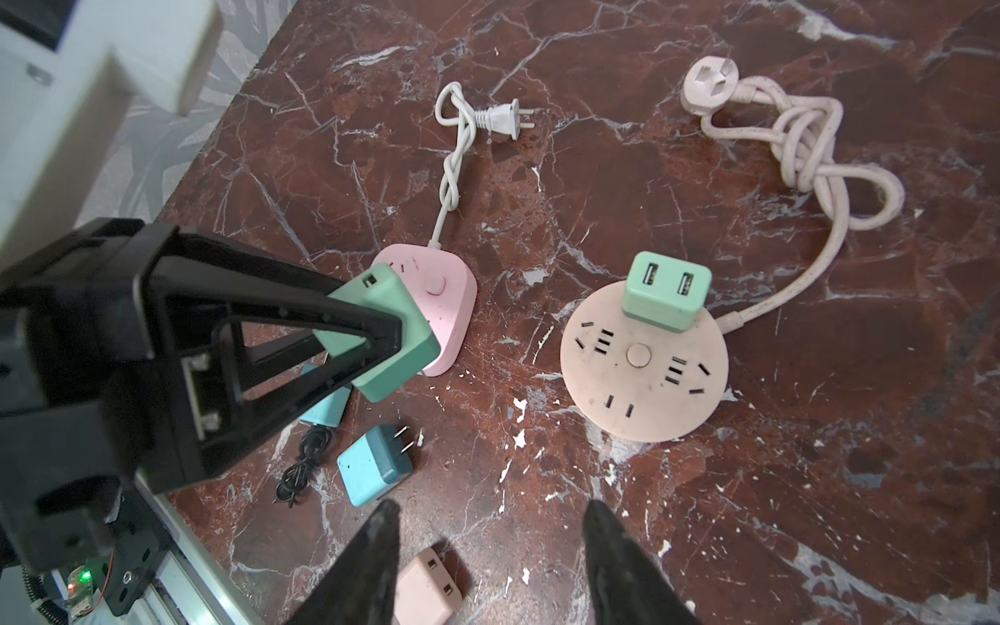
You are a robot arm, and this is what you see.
Query: Would the mint-green USB charger plug seen at (668, 283) be left of centre in a horizontally flipped copy of this image?
(A) yes
(B) no
Result: A
Query: Between the mint-green USB charger plug seen at (668, 283) and the image centre, which has the larger pixel x-coordinate, the object or the centre?
(A) the centre
(B) the object
Result: B
Query: If the two objects were actually the same size, which would look smaller in the image, the pink square socket or the mint-green USB charger plug seen at (668, 283)?
(A) the mint-green USB charger plug
(B) the pink square socket
Result: B
Query: If this photo were flipped left-to-right, would the pink square socket appear to the right or left of the round socket block seen at (647, 402)?
(A) right
(B) left
Result: A
Query: If a horizontal line sweeps up the photo from its bottom edge, which would it touch first, the pink square socket or the round socket block seen at (647, 402)?
(A) the pink square socket
(B) the round socket block
Result: B
Query: Would light from a torch held at the round socket block seen at (647, 402) have to travel left or right across the picture to reach the pink square socket?
(A) left
(B) right
Result: A
